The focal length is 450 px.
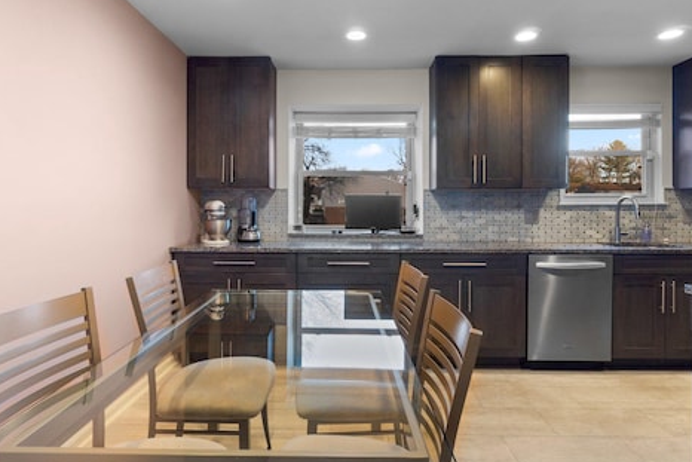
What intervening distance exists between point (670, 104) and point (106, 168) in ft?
14.7

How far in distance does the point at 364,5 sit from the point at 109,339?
2485 mm

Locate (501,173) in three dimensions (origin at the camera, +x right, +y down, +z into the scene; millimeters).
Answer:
(1269, -476, 3652)

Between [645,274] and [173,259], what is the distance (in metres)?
3.53

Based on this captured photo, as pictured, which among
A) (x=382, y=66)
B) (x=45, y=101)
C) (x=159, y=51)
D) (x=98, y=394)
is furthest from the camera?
(x=382, y=66)

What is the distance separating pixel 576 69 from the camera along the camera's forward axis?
3.91 metres

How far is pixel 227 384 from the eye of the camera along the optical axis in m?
1.72

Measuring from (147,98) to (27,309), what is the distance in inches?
83.9

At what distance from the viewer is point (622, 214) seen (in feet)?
12.9

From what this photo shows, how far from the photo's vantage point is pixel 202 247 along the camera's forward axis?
3515mm

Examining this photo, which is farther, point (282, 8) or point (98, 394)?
point (282, 8)

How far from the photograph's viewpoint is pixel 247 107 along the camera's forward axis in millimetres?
3720

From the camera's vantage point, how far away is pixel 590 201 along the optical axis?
3952 millimetres

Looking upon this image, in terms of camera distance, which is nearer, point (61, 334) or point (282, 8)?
point (61, 334)

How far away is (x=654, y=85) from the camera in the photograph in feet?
12.8

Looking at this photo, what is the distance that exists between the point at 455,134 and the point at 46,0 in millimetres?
2790

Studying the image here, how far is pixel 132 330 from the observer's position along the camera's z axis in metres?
2.87

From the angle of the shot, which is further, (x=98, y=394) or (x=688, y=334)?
(x=688, y=334)

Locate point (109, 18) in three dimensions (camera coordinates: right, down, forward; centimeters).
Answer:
(-135, -121, 256)

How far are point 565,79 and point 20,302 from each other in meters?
3.85

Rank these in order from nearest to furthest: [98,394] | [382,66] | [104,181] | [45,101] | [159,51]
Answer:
[98,394] < [45,101] < [104,181] < [159,51] < [382,66]

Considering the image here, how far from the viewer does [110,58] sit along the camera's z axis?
257 centimetres

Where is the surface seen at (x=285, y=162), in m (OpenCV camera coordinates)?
(-0.54, -0.62, 4.08)
